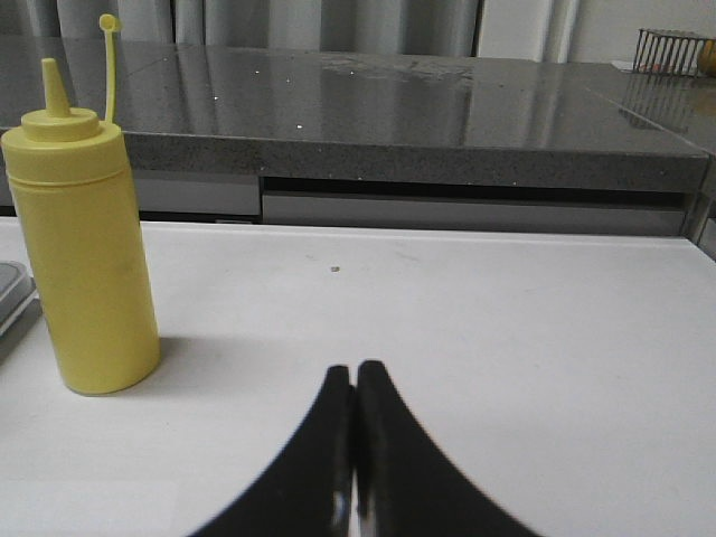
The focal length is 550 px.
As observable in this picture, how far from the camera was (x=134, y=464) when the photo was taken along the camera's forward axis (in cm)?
30.7

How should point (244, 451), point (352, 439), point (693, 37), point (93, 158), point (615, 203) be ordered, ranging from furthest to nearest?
point (693, 37) > point (615, 203) > point (244, 451) > point (93, 158) > point (352, 439)

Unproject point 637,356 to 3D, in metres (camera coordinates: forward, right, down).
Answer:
(0.411, 0.209, 0.075)

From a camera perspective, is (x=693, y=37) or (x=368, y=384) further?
(x=693, y=37)

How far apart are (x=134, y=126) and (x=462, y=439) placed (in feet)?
1.419

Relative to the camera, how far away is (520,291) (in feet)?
1.600

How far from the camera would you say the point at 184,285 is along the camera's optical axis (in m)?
0.477

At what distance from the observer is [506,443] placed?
1.087 ft

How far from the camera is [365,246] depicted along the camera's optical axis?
55.5 cm

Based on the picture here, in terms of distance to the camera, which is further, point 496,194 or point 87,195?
point 496,194

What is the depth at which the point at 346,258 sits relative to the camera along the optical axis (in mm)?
532

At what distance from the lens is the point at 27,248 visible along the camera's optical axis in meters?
0.309

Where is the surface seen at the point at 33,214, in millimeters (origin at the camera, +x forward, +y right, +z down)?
(291, -169, -22)

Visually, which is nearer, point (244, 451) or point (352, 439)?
point (352, 439)

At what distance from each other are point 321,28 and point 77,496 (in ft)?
3.227

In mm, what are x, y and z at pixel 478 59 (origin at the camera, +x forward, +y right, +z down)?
(1070, 239, -378)

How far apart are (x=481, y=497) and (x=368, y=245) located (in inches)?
19.26

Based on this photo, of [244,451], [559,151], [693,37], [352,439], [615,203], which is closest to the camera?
[352,439]

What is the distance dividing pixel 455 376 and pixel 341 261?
183mm

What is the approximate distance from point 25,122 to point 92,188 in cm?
4.6

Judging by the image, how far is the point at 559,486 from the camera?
0.306 m

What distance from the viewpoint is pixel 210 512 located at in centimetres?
28.4

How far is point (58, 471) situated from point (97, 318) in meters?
0.084
